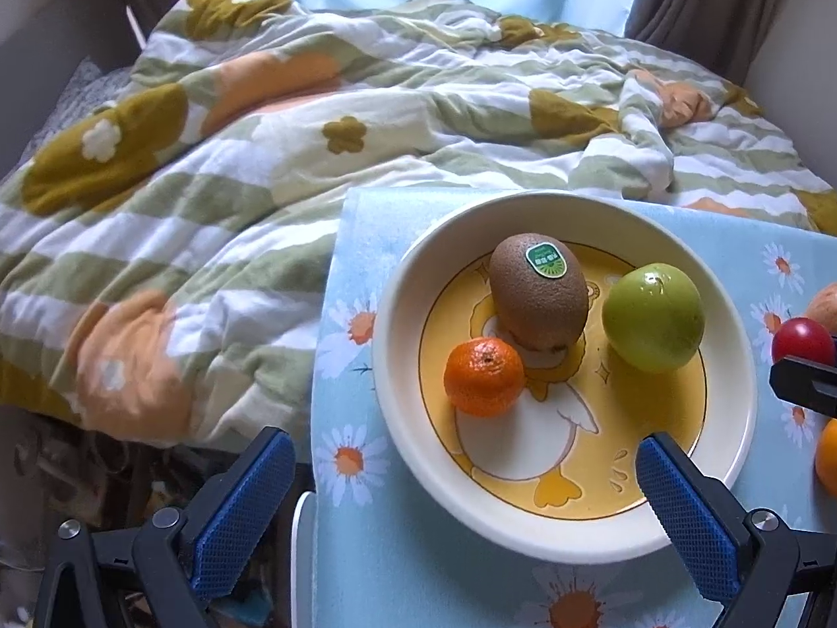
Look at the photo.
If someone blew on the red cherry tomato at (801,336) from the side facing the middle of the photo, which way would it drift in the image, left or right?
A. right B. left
A. right
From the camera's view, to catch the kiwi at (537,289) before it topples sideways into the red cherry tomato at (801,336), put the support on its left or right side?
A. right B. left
A. right
